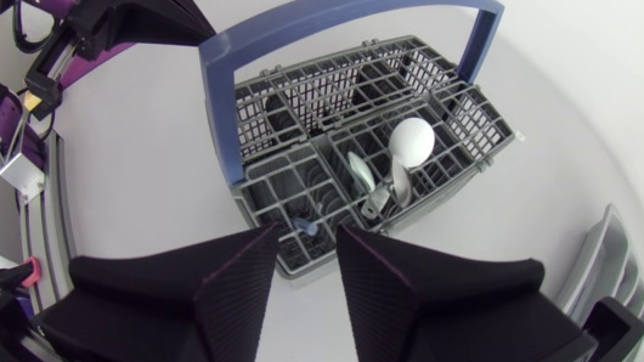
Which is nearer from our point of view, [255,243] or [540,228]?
[255,243]

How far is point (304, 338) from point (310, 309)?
0.096 ft

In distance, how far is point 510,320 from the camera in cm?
3.5

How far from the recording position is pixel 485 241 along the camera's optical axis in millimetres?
276

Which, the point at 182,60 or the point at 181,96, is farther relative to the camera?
the point at 182,60

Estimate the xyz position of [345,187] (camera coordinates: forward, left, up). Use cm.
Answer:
(16.9, -1.5, -0.4)

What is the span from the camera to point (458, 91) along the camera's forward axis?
0.213 metres

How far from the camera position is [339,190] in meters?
0.162

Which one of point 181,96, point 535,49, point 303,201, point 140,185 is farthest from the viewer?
point 535,49

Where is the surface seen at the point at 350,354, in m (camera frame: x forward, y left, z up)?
(0.219, -0.028, -0.161)

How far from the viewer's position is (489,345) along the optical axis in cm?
3.3

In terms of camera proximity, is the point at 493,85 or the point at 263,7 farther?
the point at 263,7

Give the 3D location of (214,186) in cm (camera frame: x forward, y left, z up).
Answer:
(28.7, 11.7, -0.7)

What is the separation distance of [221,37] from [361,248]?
0.090 meters

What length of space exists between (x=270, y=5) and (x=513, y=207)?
0.559 metres

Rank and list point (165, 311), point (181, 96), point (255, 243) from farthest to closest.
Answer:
1. point (181, 96)
2. point (255, 243)
3. point (165, 311)

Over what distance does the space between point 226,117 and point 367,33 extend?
0.422 meters

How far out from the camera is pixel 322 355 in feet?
0.714

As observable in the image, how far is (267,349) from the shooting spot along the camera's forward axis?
21.7cm

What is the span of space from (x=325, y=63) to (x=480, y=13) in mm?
136

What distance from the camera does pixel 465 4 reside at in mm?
124

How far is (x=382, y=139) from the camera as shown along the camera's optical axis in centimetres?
18.4

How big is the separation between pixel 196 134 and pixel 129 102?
152 mm
